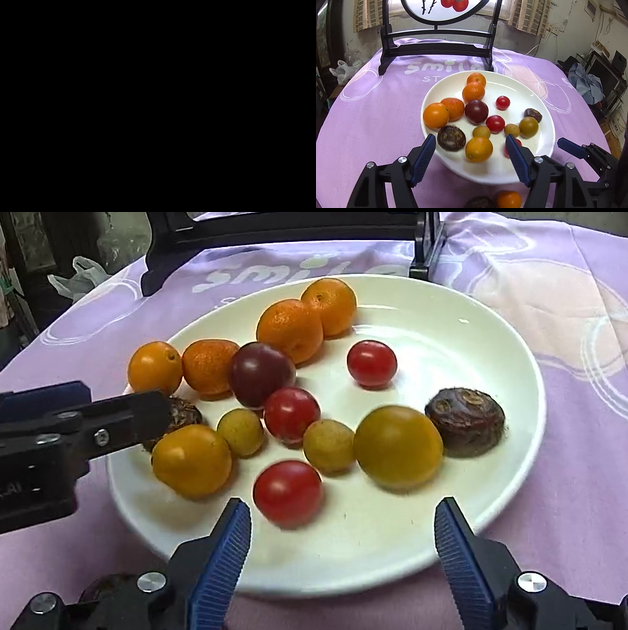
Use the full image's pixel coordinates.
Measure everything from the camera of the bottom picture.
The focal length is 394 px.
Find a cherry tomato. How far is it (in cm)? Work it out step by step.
Pixel: (288, 492)
Opposite edges: (265, 518), (314, 469)
Span in pixels = sqrt((314 - 265)**2 + (518 - 469)**2) = 69 px
Real span ~ 3.1 cm
Distance from the camera = focal length * real span / span in pixels = 394 * 3.1 / 69 = 17.7 cm
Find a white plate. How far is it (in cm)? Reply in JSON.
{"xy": [483, 329], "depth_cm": 24.4}
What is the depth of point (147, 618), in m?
0.062
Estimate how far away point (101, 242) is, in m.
1.266
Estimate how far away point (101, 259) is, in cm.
127.4
